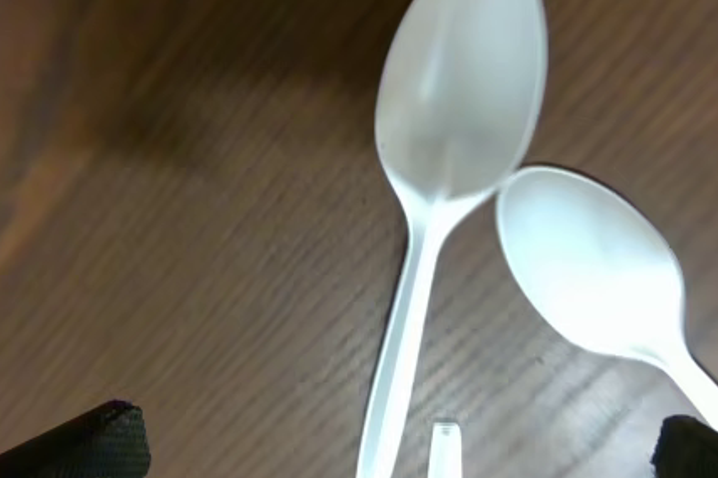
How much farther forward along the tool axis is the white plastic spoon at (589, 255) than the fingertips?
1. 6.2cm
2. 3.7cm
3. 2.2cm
1
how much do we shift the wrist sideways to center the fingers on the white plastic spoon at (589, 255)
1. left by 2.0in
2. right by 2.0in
2
